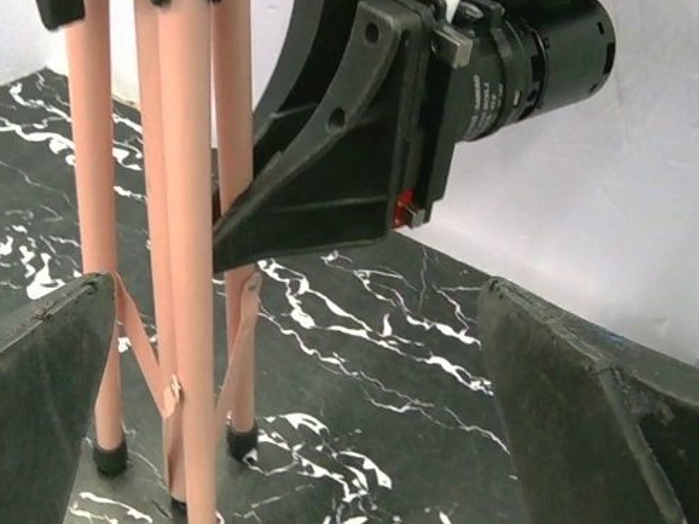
Is a leftward sweep from the image centre the one that risks meeting the beige-pink tube at (234, 138)?
yes
With a depth crop keeping only points farther than some threshold, which of the beige-pink tube at (234, 138) or the tripod leg at (184, 17) could be kept while the other is removed?
the beige-pink tube
If a sensor reports each object's distance from the lens in meters, which reading would be lower, the beige-pink tube at (234, 138) or the tripod leg at (184, 17)?
the tripod leg
